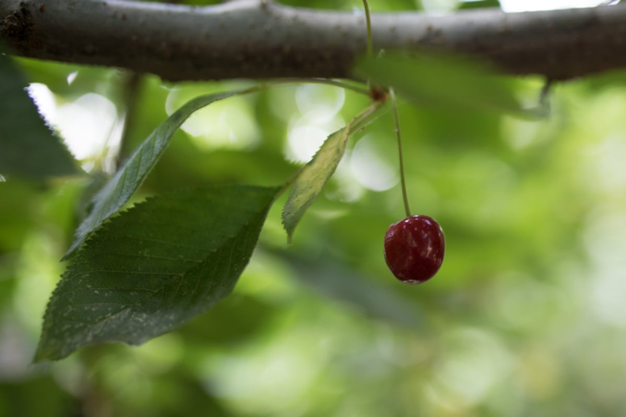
Figure out the length of the green leaf @ x=155, y=268.
=> Around 0.083 m long.
Give an estimate of the overall length of the cherry stem @ x=399, y=150.
=> I make the cherry stem @ x=399, y=150 about 0.038 m.
will need to grip the red cherry @ x=414, y=248, how wide is it
=> Maybe 0.018 m.
